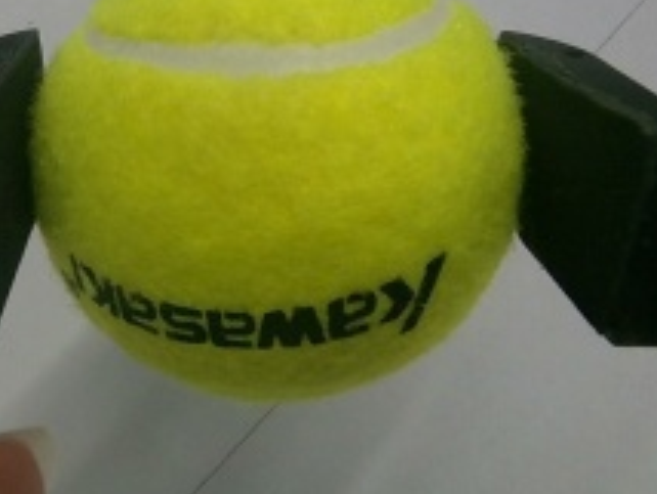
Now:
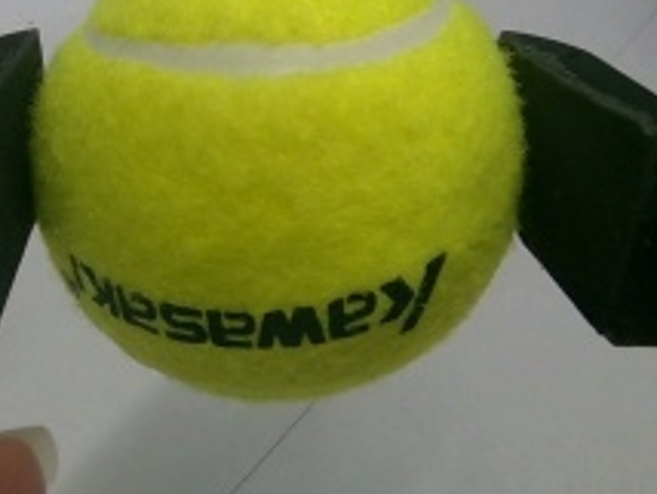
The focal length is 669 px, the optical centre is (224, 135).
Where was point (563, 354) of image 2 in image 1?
hidden
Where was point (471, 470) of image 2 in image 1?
[522, 405]
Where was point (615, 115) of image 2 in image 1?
on the gripper
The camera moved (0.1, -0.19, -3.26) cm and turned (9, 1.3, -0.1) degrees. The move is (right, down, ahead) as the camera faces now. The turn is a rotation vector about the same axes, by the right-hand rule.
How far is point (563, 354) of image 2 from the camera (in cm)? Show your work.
Same point in image 1: hidden, so can't triangulate
Depth by eye ≈ 21.2 cm
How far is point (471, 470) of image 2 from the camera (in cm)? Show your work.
Same point in image 1: (522, 405)
Lens distortion: small
Without the rotation = (522, 405) rotated by (-9, -1.3, 0.1) degrees = (527, 534)
Disparity in y = 534 − 470 = 64 px
Pixels from centre = 534 − 135 = 399 px
Depth = (focal length × move down − pixels from centre × move ahead) / disparity = (669 × (-0.19) − 399 × (-3.26)) / 64 = (-127.11 − (-1300.74)) / 64 = 1173.63 / 64 = 18.3 cm
